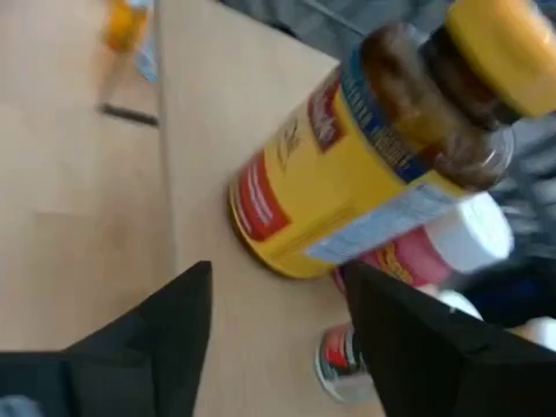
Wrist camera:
what is distance of the yellow lid located at column 519, row 46 to the camera
Measure in cm. A rough figure will do.

11

Tell which is farther away: the surface at column 275, row 255 or the surface at column 101, row 273.

surface at column 101, row 273

When you look at this photo, can you tell me which of the two, the surface at column 202, row 242 or the surface at column 400, row 336, is positioned farther away from the camera that took it?

surface at column 202, row 242

From the camera, how far is the surface at column 452, row 265 (cm)? A rough figure will do.

18

What depth would a depth sensor at the camera report for the surface at column 58, row 167 (cm)? A rough figure will do.

30

